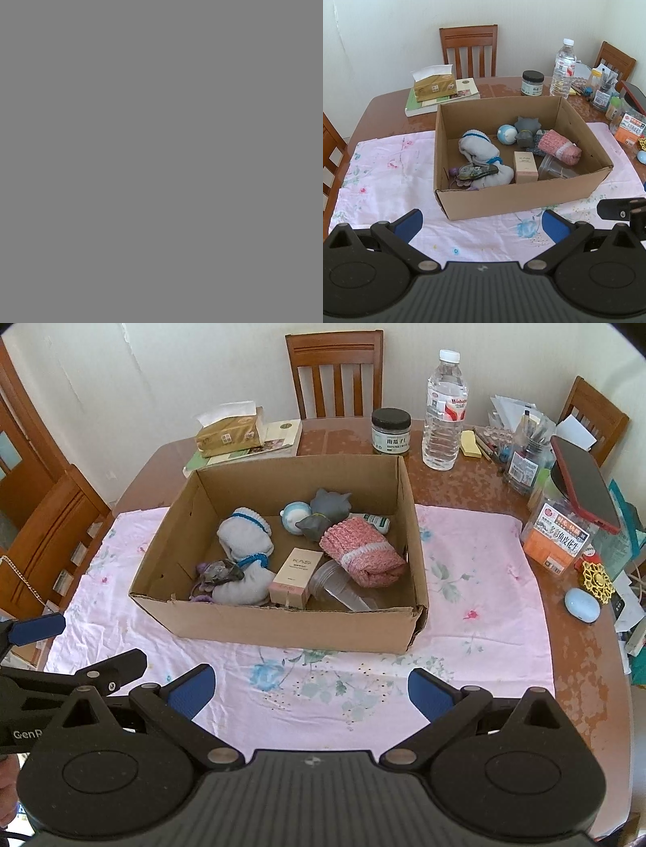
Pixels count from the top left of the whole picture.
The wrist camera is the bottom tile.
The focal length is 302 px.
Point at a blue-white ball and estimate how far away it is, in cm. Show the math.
Location: (296, 516)
Edge pixels: (288, 532), (299, 501)
Span in pixels = sqrt((299 - 288)**2 + (532 - 501)**2) = 33 px
True span ~ 4.4 cm
Depth = focal length * true span / span in pixels = 302 * 4.4 / 33 = 40.3 cm
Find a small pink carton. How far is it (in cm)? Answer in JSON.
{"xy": [292, 575], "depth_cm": 34.3}
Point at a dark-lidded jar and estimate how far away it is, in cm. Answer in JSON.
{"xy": [390, 431], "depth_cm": 44.8}
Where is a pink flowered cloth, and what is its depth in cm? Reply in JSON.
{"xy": [476, 573], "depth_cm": 35.1}
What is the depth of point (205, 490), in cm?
40.8
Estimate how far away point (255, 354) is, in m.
0.944
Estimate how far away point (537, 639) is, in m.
0.291
